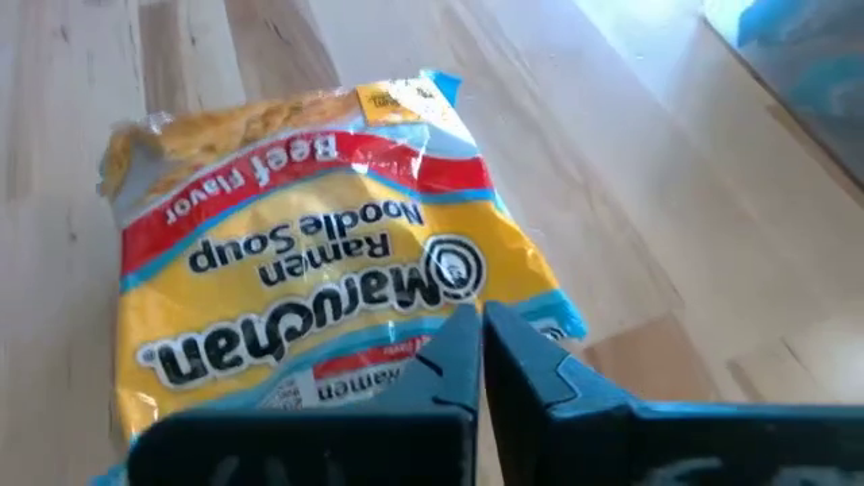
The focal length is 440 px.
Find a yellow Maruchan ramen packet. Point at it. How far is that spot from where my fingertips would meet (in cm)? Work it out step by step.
Where the fingertips would meet: at (483, 318), depth ≈ 10.9 cm
Yellow Maruchan ramen packet: at (316, 223), depth ≈ 11.7 cm
Forward = object depth - fingertip depth = 11.7 - 10.9 = 0.8 cm
Right of the fingertips ≈ -4.4 cm
Down from the fingertips ≈ -2.4 cm
Straight-line distance = √(forward² + right² + down²) = √(0.8² + (-4.4)² + (-2.4)²) = 5.1 cm
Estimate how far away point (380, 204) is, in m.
0.121
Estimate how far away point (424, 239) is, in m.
0.121
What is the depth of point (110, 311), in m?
0.154
